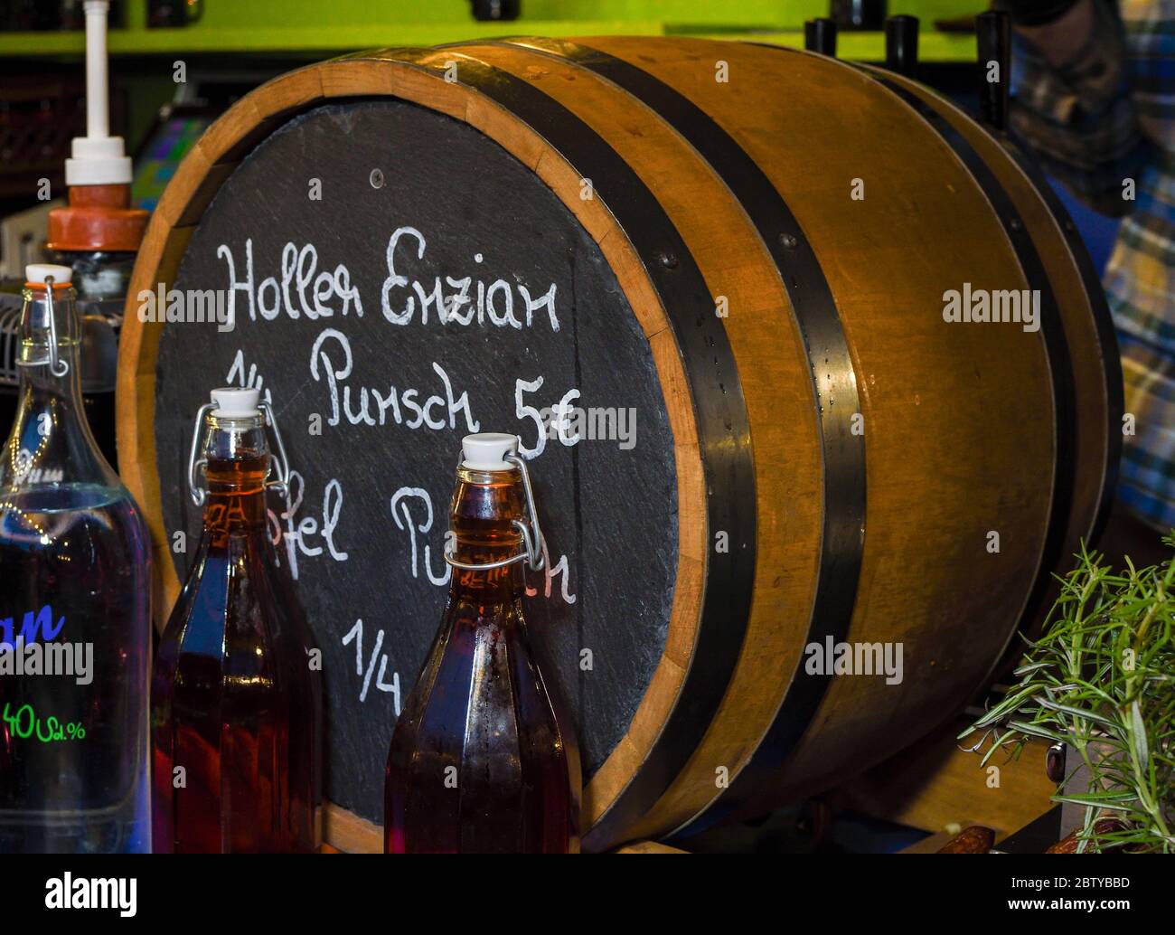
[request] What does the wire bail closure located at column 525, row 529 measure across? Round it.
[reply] 2 inches
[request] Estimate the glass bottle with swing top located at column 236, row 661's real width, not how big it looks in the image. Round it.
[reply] 3 inches
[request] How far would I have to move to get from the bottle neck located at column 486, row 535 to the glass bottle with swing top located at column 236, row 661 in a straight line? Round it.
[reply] 7 inches
